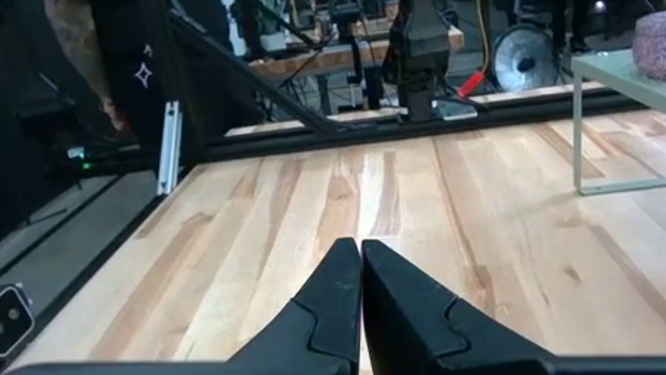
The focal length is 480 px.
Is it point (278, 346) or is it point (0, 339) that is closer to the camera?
point (278, 346)

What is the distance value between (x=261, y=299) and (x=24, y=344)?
0.653 ft

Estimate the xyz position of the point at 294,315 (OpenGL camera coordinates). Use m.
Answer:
(-0.006, -0.019, -0.070)

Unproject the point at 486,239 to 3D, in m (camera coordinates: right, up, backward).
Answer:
(0.140, -0.047, -0.438)

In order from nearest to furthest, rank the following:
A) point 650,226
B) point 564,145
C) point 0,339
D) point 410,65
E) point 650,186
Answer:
1. point 0,339
2. point 650,226
3. point 650,186
4. point 564,145
5. point 410,65

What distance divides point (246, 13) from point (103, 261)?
1.584 meters

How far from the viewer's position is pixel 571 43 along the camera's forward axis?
14.353ft

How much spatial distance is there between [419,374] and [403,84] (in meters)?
0.670

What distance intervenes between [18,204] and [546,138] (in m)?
2.936

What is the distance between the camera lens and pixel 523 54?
332.2 centimetres

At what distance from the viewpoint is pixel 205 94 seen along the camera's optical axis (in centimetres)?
75.9

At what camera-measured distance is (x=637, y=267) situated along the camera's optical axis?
1.210 feet

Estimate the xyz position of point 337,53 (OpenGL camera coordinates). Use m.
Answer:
(0.014, 0.470, -1.669)

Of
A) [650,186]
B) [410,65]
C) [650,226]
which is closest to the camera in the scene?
[650,226]

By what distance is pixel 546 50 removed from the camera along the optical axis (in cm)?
330.5

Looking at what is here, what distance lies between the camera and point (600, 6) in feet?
14.342

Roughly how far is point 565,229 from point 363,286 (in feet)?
1.317

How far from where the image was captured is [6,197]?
2588 mm

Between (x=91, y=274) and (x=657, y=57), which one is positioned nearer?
(x=657, y=57)

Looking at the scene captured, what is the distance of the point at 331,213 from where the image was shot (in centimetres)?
53.4

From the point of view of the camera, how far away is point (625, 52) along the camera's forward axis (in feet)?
1.428

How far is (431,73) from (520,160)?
0.195m

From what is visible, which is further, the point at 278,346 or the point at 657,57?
the point at 657,57
